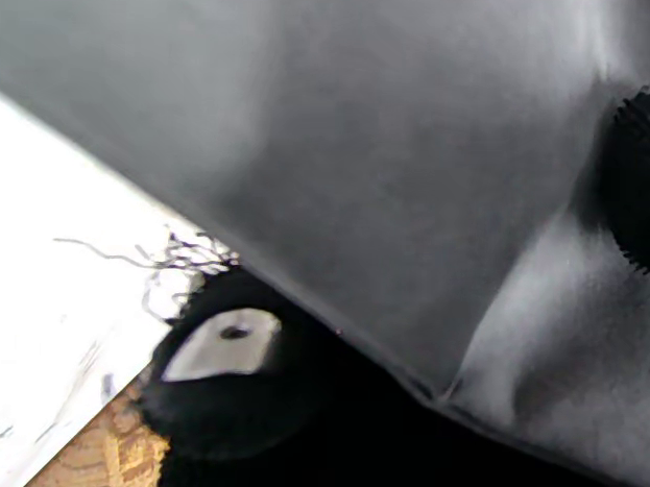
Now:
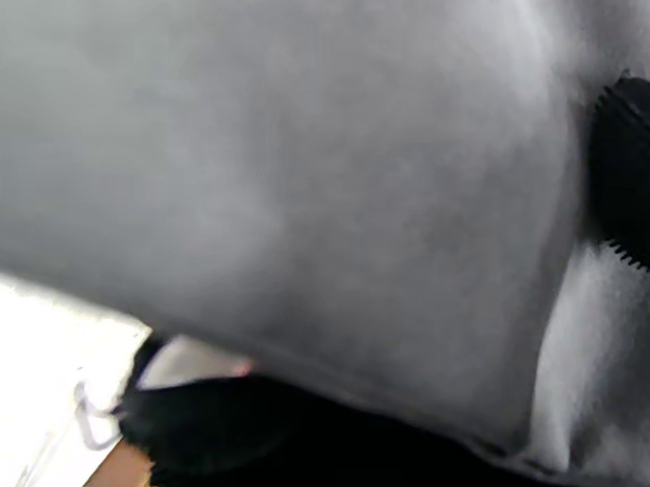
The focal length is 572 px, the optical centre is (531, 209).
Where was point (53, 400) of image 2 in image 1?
[124, 282]
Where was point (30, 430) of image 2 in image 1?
[100, 306]
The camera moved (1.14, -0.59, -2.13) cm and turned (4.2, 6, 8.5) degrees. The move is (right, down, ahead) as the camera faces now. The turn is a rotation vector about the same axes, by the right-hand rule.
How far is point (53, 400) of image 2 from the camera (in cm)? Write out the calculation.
Same point in image 1: (124, 282)
Lens distortion: too large to triangulate
Depth by eye ~ 31.2 cm
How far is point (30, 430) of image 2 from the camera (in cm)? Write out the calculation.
Same point in image 1: (100, 306)
Lens distortion: too large to triangulate
Depth by eye ~ 30.9 cm
